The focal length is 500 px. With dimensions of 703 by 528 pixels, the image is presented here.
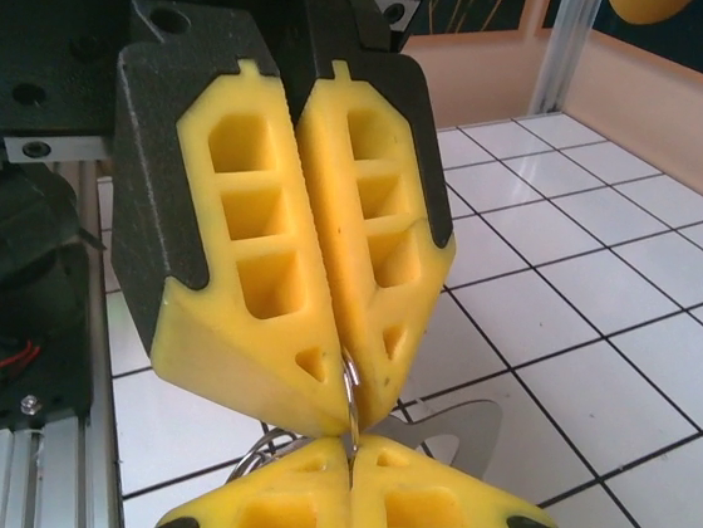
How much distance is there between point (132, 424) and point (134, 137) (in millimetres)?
324

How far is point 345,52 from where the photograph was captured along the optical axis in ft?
0.306

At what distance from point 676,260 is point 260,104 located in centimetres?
57.1

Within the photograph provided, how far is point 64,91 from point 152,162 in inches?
1.63

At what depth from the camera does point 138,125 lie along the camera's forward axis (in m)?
0.072

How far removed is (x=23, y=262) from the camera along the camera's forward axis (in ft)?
1.054

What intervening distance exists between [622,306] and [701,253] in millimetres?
150

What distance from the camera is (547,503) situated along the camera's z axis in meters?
0.319

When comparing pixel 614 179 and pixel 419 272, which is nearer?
pixel 419 272

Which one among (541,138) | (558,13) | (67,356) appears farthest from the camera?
(558,13)

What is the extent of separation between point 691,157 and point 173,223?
791mm

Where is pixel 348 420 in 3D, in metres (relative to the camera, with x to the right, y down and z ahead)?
(-0.001, 0.026, 0.082)

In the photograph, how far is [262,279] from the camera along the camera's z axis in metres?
0.083

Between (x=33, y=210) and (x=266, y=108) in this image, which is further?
(x=33, y=210)

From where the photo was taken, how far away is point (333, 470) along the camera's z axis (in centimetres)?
7.5

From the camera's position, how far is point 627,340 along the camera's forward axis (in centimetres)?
43.5

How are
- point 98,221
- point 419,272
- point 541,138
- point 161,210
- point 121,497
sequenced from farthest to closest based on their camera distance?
point 541,138 > point 98,221 > point 121,497 > point 419,272 > point 161,210

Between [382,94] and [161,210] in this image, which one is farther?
[382,94]

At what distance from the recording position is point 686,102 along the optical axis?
0.675 metres

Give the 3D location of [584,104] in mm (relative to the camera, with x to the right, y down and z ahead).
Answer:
(381, -260, 827)

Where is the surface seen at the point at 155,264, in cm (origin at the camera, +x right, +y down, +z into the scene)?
(-3.0, 0.0, 7.5)

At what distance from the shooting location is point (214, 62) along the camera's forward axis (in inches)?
3.12

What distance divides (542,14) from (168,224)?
86.8cm
